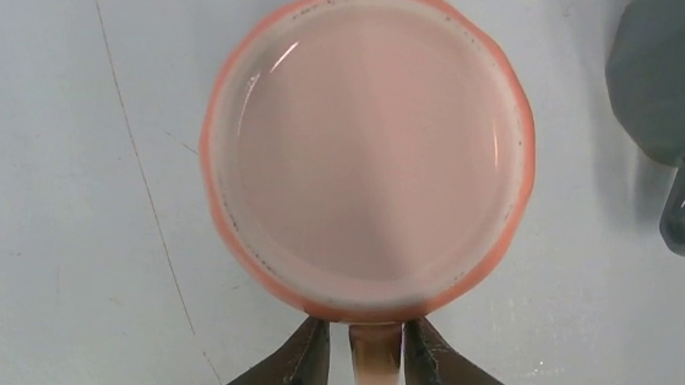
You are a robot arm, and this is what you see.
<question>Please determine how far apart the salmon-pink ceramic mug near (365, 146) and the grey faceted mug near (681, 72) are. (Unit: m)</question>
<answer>0.121 m</answer>
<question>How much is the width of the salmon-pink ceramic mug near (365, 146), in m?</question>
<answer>0.072 m</answer>
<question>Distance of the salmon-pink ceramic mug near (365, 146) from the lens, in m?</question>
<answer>0.102 m</answer>
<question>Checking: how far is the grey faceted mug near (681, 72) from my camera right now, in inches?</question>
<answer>6.1 in</answer>
